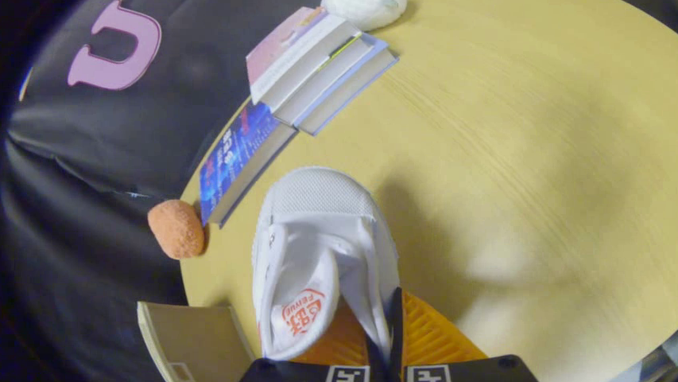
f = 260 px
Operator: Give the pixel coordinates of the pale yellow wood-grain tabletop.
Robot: (549, 141)
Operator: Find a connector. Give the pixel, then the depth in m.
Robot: not in frame
